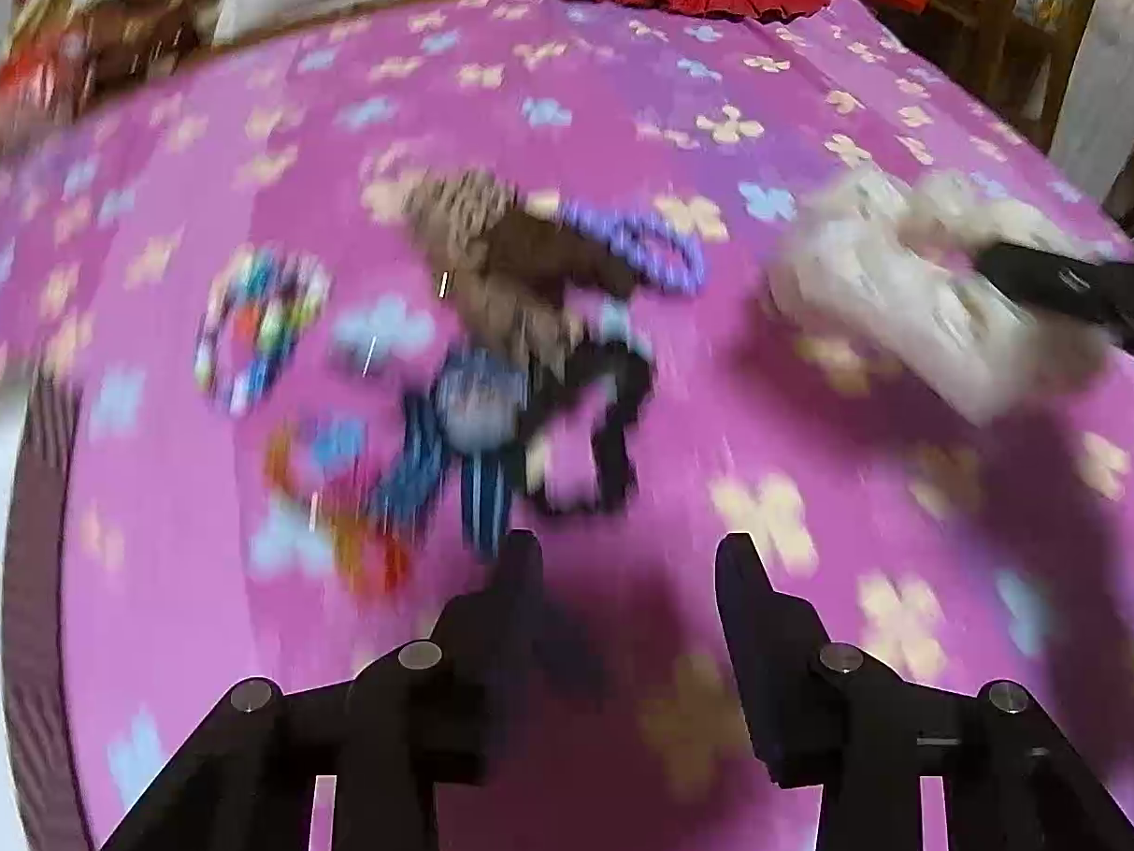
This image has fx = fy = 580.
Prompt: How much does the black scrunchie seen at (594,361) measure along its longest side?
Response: Around 6.2 cm.

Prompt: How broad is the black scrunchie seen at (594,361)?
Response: Around 3.9 cm.

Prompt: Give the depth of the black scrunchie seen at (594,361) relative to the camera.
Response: Around 20.1 cm.

